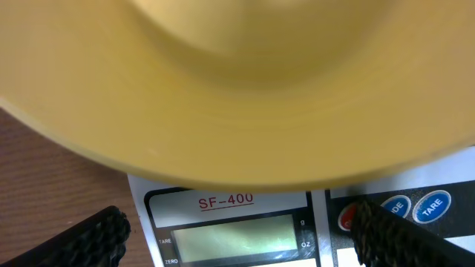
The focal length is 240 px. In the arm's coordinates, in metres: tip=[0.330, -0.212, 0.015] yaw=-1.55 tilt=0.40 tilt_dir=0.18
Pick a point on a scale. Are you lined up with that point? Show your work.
Scale: pixel (223, 202)
Where the gripper would land: (238, 214)
Error right in the image ≈ -0.006 m
Error up in the image ≈ 0.005 m
Image right, in the arm's axes = (cos(yaw), sin(yaw)) = (cos(-1.55), sin(-1.55)) = (0.021, -1.000)
Image up, in the arm's axes = (-sin(yaw), cos(yaw)) = (1.000, 0.021)
Move = error right * image right + error up * image up = -0.006 * (0.021, -1.000) + 0.005 * (1.000, 0.021) = (0.005, 0.006) m
Target = tip + move = (0.330, -0.212) + (0.005, 0.006) = (0.335, -0.206) m
Distance to move = sqrt(0.005^2 + 0.006^2) = 0.008 m
Lined up (within 0.02 m)? 0.008 < 0.02, so yes
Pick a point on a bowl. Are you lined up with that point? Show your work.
Bowl: pixel (237, 89)
Where the gripper would land: (238, 214)
Error right in the image ≈ 0.001 m
Error up in the image ≈ 0.049 m
Image right, in the arm's axes = (cos(yaw), sin(yaw)) = (cos(-1.55), sin(-1.55)) = (0.021, -1.000)
Image up, in the arm's axes = (-sin(yaw), cos(yaw)) = (1.000, 0.021)
Move = error right * image right + error up * image up = 0.001 * (0.021, -1.000) + 0.049 * (1.000, 0.021) = (0.049, 0.000) m
Target = tip + move = (0.330, -0.212) + (0.049, 0.000) = (0.379, -0.212) m
Distance to move = sqrt(0.049^2 + 0.000^2) = 0.049 m
Lined up (within 0.02 m)? 0.049 >= 0.02, so no
